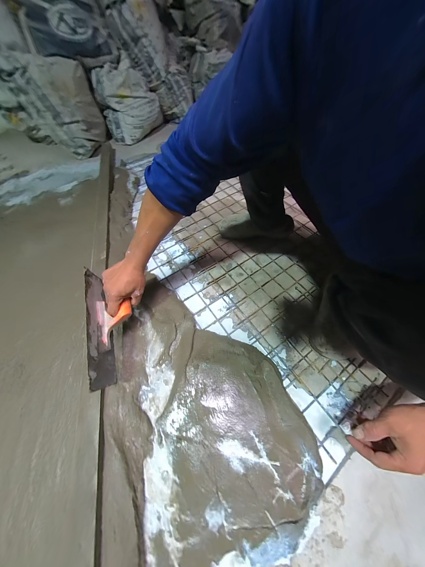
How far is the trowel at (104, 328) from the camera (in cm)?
41.3
